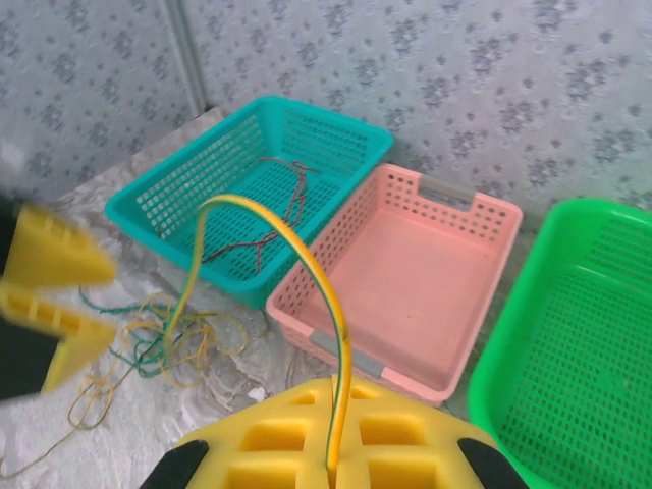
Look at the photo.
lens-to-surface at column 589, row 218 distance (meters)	0.503
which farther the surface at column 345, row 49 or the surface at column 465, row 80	surface at column 345, row 49
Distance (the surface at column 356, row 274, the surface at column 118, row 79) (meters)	0.597
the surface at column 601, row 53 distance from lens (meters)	0.421
